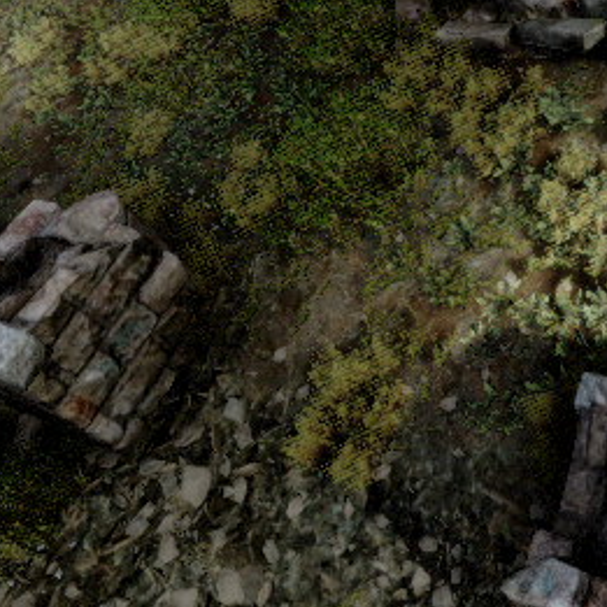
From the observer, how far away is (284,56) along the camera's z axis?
7584 mm

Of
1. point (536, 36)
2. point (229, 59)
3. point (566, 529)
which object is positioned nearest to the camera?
point (566, 529)

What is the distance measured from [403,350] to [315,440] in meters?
0.85

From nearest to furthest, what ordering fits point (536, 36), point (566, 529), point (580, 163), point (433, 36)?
point (566, 529) < point (580, 163) < point (536, 36) < point (433, 36)

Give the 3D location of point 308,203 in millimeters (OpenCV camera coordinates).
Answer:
(52, -842, 6140)

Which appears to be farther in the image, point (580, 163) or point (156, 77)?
point (156, 77)

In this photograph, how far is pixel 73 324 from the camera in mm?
5668

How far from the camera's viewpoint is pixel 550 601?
11.5 feet

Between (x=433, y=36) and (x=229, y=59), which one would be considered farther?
(x=229, y=59)

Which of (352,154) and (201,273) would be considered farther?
(201,273)

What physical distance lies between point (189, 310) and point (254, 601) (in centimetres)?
221

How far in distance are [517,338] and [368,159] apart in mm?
1864

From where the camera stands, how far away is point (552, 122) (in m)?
5.48

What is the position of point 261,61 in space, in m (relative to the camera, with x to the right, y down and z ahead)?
(-0.45, -2.58, 7.75)

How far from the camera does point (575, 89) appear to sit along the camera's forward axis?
5568mm

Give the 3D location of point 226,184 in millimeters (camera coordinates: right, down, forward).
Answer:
(-681, -1125, 6982)

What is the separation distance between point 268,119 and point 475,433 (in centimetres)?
363

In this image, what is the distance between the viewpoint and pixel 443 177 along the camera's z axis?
5.96m

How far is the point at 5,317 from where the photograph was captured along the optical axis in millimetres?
5800

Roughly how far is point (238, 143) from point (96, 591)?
12.5 ft

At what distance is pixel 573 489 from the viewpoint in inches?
168

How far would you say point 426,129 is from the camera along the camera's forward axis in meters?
5.97

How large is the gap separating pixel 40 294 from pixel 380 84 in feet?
10.8
